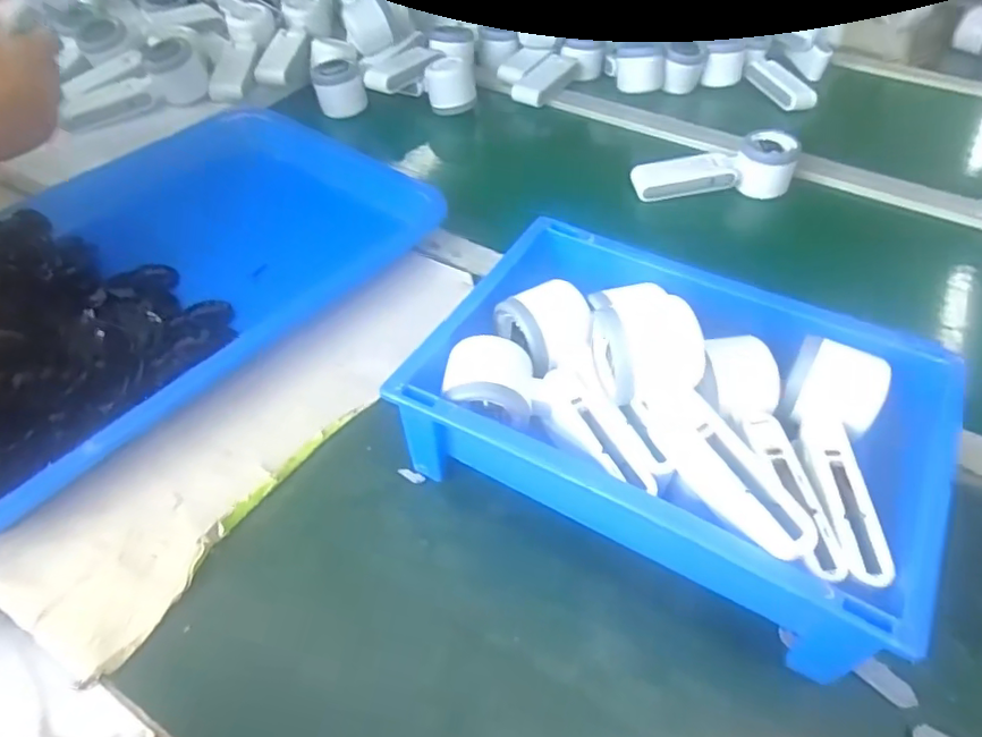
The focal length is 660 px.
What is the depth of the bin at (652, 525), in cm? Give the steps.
Opposite edges: (381, 386), (941, 571)
Real size ≈ 38.0 cm
Size in pixels = √((941 - 381)² + (571 - 386)²) = 590 px
Depth = focal length · real size / size in pixels = 660 · 38.0 / 590 = 42.5 cm
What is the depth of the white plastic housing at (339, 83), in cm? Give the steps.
Opposite edges: (325, 37), (345, 118)
Real size ≈ 10.2 cm
Size in pixels = √((345 - 325)² + (118 - 37)²) = 83 px
Depth = focal length · real size / size in pixels = 660 · 10.2 / 83 = 81.1 cm
